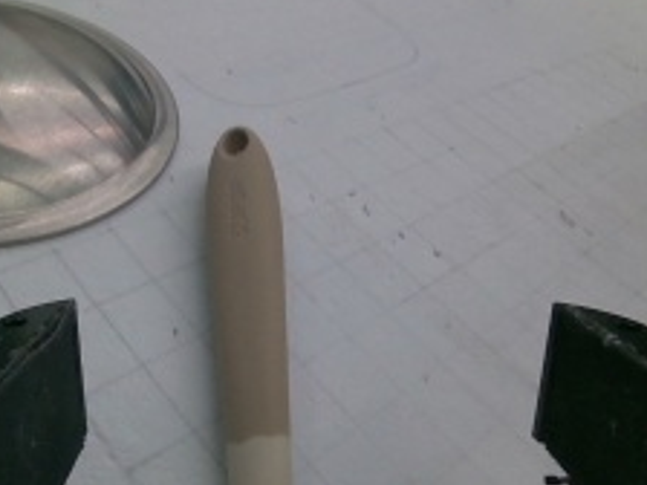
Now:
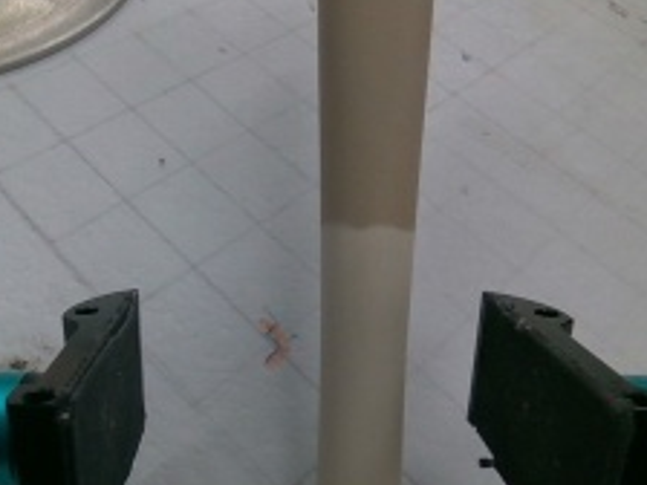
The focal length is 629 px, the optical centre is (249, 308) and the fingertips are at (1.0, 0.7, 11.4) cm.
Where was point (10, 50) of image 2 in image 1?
[59, 219]
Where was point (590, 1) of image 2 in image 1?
[545, 210]
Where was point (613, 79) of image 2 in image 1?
[558, 284]
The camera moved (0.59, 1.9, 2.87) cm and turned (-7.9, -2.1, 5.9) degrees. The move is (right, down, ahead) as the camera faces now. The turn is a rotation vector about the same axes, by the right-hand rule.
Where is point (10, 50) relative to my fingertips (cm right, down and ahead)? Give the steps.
Same point in image 1: (59, 219)
Lens distortion: small
Without the rotation = (59, 219) rotated by (7.9, 2.1, -5.9) degrees = (66, 149)
Disparity in y = 149 − 50 = 99 px
Pixels from centre = 149 − 308 = -159 px
Depth = (focal length × move down − pixels from centre × move ahead) ÷ disparity = (629 × 1.9 − (-159) × 2.87) ÷ 99 = (1195.1 − (-456.33)) ÷ 99 = 1651.43 ÷ 99 = 16.7 cm
Right of the camera = (x − centre x) × depth ÷ focal length = (10 − 249) × 16.7 ÷ 629 = -6.3 cm
Down from the camera = (y − centre y) × depth ÷ focal length = (50 − 308) × 16.7 ÷ 629 = -6.8 cm
Offset = (right, down, depth) − fingertips = (-6.3, -6.8, 16.7) − (1.0, 0.7, 11.4) = (-7.3, -7.5, 5.3) cm
Between the fingers? no
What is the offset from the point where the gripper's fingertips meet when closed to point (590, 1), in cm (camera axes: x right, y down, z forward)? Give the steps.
Same point in image 1: (545, 210)
Lens distortion: small
Without the rotation = (545, 210) rotated by (7.9, 2.1, -5.9) degrees = (568, 83)
Disparity in y = 83 − 1 = 82 px
Pixels from centre = 83 − 308 = -225 px
Depth = (focal length × move down − pixels from centre × move ahead) ÷ disparity = (629 × 1.9 − (-225) × 2.87) ÷ 82 = (1195.1 − (-645.75)) ÷ 82 = 1840.85 ÷ 82 = 22.4 cm
Right of the camera ≈ 12.3 cm
Down from the camera ≈ -11.1 cm
Offset = (right, down, depth) − fingertips = (12.3, -11.1, 22.4) − (1.0, 0.7, 11.4) = (11.3, -11.8, 11.0) cm
Between the fingers? no
